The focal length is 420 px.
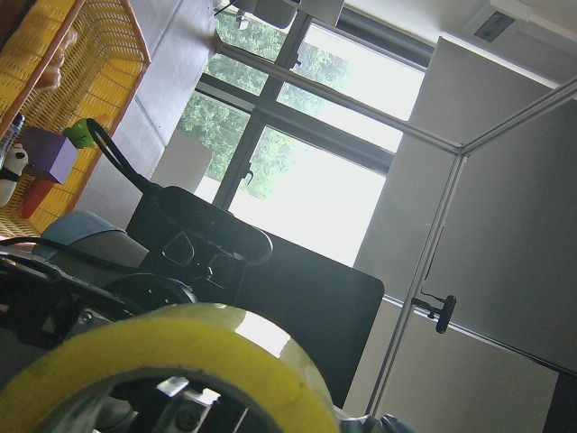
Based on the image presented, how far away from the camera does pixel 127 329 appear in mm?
116

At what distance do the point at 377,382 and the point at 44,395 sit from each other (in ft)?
4.274

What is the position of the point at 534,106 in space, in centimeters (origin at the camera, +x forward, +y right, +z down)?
(113.3, 66.4, -30.4)

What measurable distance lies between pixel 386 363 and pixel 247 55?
3.524ft

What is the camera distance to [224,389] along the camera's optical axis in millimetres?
111

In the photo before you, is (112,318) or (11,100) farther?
(11,100)

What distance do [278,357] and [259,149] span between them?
2.752 meters

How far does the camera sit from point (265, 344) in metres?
0.115

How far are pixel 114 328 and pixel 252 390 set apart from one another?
42 mm

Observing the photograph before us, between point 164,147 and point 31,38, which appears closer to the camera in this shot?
point 31,38

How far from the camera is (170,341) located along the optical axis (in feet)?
0.371

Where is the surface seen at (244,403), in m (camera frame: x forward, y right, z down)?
(0.110, -0.012, 0.048)

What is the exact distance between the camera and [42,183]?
27.16 inches

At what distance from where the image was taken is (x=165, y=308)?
0.127m

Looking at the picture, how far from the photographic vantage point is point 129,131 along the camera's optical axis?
1.006 meters

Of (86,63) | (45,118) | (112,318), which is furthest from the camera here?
(86,63)

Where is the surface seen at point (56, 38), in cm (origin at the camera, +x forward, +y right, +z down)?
(51.1, -28.5, -22.1)

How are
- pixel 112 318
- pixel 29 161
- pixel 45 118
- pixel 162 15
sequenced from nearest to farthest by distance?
pixel 112 318
pixel 29 161
pixel 45 118
pixel 162 15

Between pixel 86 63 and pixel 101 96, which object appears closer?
pixel 86 63

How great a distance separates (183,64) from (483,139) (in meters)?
0.933

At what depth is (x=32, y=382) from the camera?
0.374ft

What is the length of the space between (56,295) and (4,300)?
0.061ft

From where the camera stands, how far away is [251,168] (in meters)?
2.789
